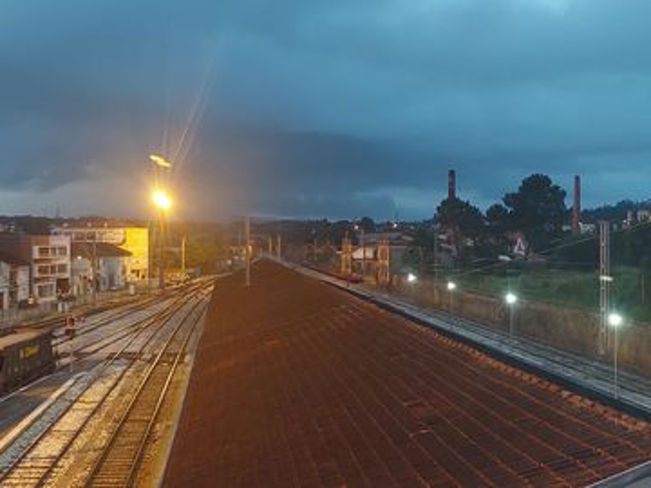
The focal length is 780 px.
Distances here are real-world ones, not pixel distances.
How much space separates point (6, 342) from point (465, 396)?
77.5 ft

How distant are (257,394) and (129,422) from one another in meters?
11.3

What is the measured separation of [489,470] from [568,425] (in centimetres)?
156

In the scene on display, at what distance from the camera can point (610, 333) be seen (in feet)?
109

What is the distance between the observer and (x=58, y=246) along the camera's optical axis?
75.1m

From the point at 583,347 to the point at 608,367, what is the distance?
5554 millimetres

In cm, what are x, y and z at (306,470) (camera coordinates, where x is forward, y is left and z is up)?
(863, 21, -251)

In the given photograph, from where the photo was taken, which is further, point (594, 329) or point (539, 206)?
point (539, 206)

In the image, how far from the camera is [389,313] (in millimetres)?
20728

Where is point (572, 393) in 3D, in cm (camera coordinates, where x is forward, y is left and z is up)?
(1030, -313, -190)

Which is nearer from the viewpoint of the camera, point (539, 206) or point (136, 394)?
point (136, 394)

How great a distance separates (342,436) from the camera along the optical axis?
9709mm

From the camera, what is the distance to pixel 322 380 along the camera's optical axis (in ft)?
44.0

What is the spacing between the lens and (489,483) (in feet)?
24.1

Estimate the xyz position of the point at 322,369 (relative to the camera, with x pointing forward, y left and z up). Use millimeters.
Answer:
(14393, 58, -2308)

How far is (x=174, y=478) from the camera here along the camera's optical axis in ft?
32.7

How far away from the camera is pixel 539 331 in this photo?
129 ft

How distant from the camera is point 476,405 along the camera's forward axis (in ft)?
33.5

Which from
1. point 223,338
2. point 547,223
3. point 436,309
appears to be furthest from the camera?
point 547,223

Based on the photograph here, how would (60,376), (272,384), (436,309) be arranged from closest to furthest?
(272,384) < (60,376) < (436,309)

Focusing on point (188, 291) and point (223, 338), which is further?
point (188, 291)

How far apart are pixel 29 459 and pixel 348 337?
8945 mm

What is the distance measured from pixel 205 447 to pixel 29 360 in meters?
22.5
